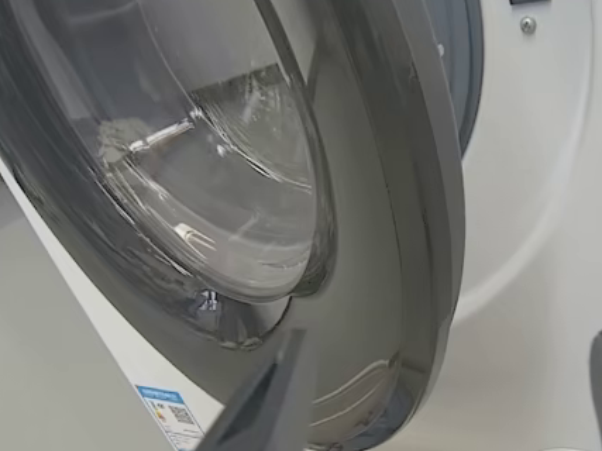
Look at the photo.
### Determine whether point (478, 402) or point (26, 286) is closer to the camera. Tell me briefly.
Point (478, 402), by the look of it.

### what's the gap in depth from point (382, 288) to point (78, 230)
Tell me briefly.
About 28.5 cm further away.

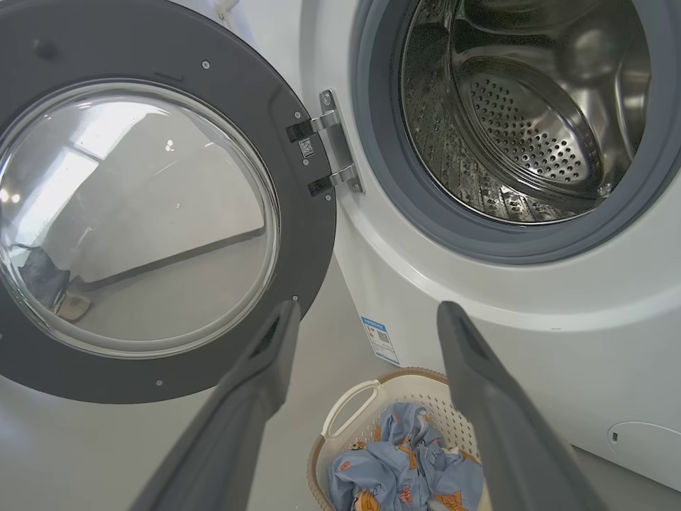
### what's the gap in depth from point (176, 33) to point (501, 180)
Tell me briefly.
About 24.7 cm further away.

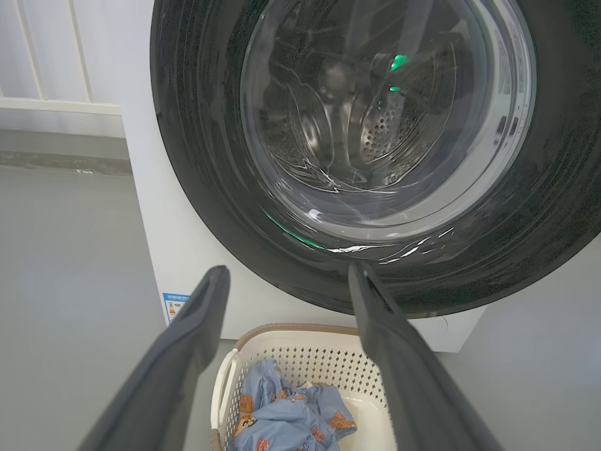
### what's the gap in depth from point (365, 152) to point (1, 176)
Tell me briefly.
About 63.6 cm further away.

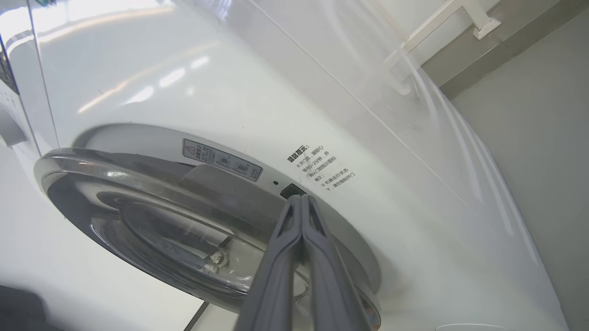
### what's the gap in depth from point (543, 174) to point (442, 51)
Tell me briefly.
About 35.4 cm further away.

